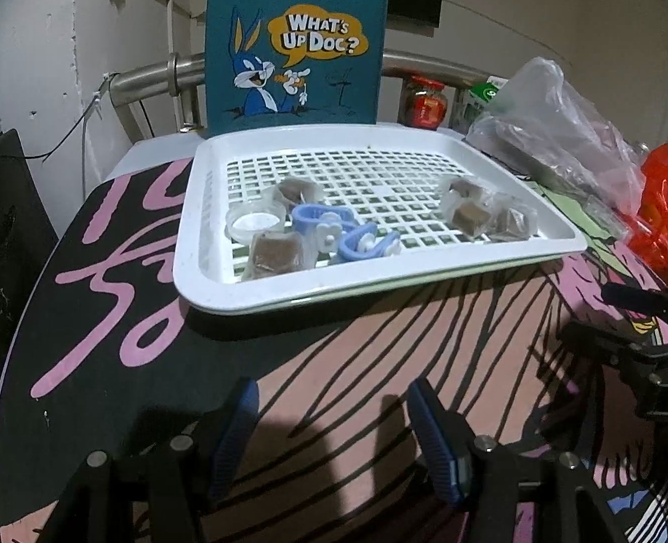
Operator: The teal cartoon tote bag @ [291, 50] is how far from the white slotted tray @ [196, 275]? Answer in a sentence.
Robot: It comes to 390 mm.
Operator: Under 200 mm from the camera, the teal cartoon tote bag @ [291, 50]? True or false?
Robot: false
Operator: Estimate depth: the white slotted tray @ [196, 275]. Answer in a sentence.
Robot: The white slotted tray @ [196, 275] sits about 136 mm away.
Operator: Checking: how far is the small white lid @ [255, 223] from my camera right now? Answer in a sentence.
Robot: It's 206 mm away.
Operator: Looking at this photo, what's the depth of the spot at [233, 351]? Tell me briefly.
Robot: Somewhere near 147 mm.
